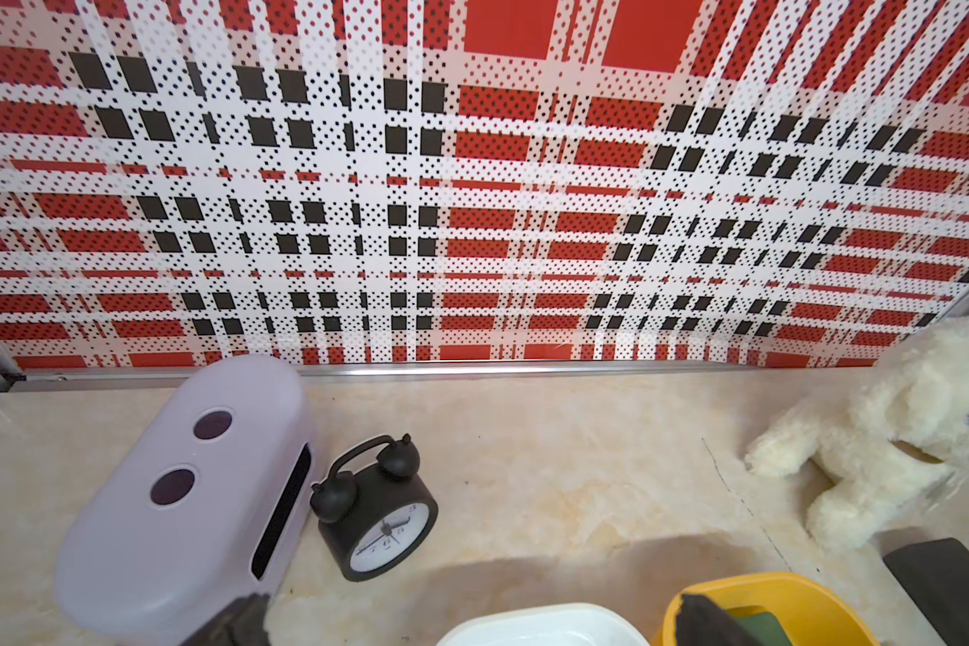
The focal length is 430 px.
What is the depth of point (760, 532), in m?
0.428
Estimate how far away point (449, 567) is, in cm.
37.0
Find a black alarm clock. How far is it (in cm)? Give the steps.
Position in the image: (378, 509)
Edge pixels: (320, 534), (423, 483)
Span in pixels = √((423 - 320)² + (534 - 483)²) = 115 px
Actual span ≈ 8.2 cm
Distance from the camera = focal length · actual span / span in pixels = 430 · 8.2 / 115 = 30.7 cm
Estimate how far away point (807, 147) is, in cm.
42.8
